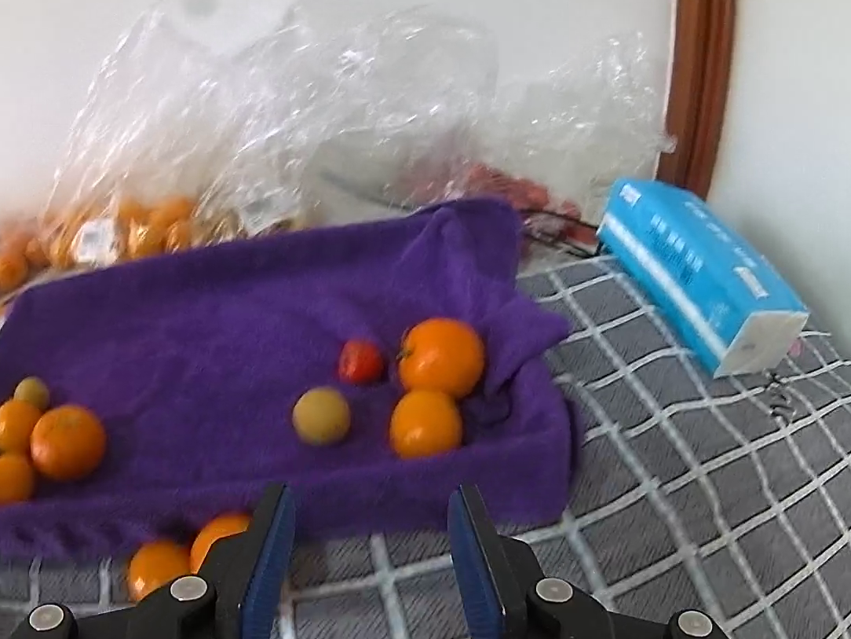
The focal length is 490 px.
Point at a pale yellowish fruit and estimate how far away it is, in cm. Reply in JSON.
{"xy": [321, 416], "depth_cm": 21.9}
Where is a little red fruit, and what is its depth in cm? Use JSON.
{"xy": [360, 361], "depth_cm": 24.7}
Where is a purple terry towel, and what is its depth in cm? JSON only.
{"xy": [206, 312], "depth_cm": 31.3}
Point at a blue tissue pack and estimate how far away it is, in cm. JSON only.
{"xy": [700, 269], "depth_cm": 24.0}
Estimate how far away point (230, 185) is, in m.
0.342
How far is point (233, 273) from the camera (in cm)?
32.3
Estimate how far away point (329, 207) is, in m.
0.362
